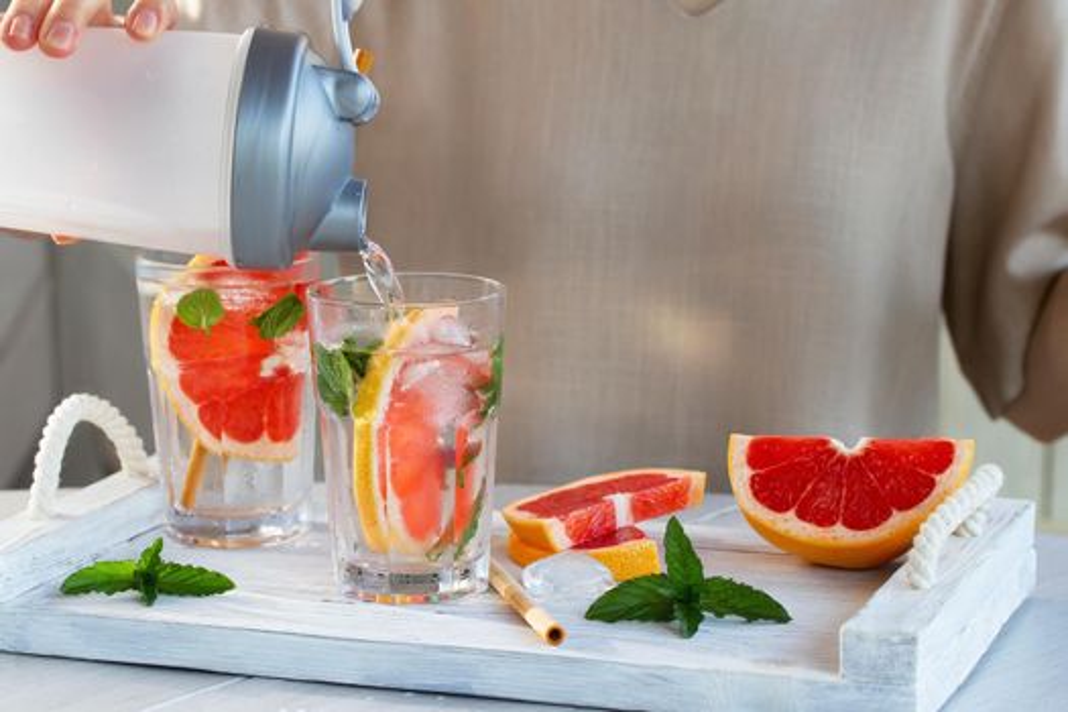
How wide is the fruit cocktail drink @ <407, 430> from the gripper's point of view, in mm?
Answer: about 73 millimetres
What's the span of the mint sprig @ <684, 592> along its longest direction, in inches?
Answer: about 3.1 inches
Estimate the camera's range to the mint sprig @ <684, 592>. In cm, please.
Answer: about 110.4 centimetres
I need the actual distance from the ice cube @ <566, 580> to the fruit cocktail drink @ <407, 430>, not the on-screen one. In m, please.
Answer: about 0.093 metres
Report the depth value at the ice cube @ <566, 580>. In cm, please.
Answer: about 113.7 centimetres
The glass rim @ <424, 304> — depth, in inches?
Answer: about 45.4 inches
